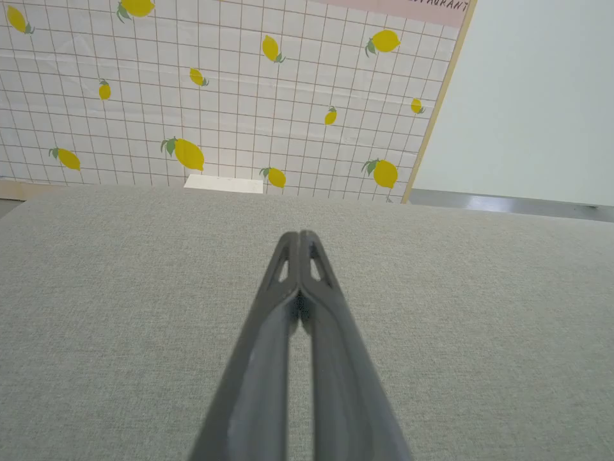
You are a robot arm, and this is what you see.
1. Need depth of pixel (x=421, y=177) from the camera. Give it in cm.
116.8cm
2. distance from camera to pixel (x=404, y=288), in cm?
29.8cm
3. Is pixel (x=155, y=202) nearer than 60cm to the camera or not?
yes
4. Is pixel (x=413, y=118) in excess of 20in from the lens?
yes
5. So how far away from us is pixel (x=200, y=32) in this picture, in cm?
69.6cm
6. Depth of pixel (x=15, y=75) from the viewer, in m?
0.688m
